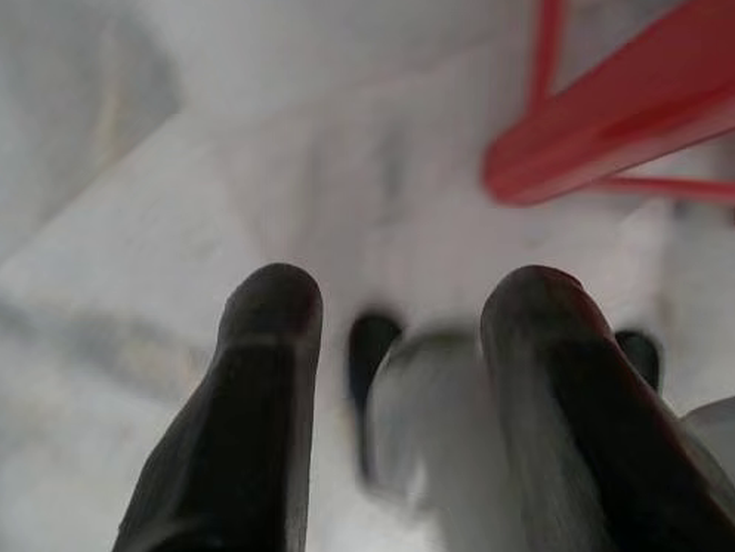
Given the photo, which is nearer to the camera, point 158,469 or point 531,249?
point 158,469

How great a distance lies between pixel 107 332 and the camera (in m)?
0.648

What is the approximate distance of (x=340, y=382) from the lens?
0.662 meters

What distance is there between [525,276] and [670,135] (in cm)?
33.0

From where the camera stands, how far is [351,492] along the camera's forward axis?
66.3cm

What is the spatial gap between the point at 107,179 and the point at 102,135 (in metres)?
0.048

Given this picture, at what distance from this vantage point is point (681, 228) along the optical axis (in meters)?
0.675

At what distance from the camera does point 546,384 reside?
2.89 inches

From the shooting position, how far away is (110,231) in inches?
25.34

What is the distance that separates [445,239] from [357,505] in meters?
0.310

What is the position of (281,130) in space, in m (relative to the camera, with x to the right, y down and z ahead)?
(-0.092, -0.156, 0.646)

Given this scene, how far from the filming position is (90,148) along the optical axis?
25.18 inches

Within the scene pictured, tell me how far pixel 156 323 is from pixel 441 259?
12.55 inches

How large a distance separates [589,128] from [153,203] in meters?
0.444

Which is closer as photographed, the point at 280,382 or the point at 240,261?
the point at 280,382

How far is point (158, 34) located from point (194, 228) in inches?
8.28

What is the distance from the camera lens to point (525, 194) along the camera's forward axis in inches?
23.77

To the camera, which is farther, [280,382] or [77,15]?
[77,15]

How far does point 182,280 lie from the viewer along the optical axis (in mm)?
649

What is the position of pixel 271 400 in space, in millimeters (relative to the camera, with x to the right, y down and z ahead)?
(-11, 14, 67)

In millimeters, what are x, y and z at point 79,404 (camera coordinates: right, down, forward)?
(-316, 141, 651)
